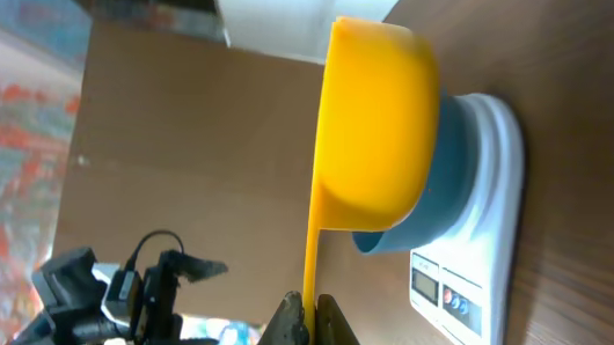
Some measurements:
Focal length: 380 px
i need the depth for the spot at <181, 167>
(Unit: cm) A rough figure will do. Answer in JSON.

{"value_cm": 110}

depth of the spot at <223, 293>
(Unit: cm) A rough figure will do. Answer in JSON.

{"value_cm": 113}

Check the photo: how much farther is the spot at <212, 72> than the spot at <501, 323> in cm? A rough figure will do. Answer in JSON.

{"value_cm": 83}

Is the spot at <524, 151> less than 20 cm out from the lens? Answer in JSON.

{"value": false}

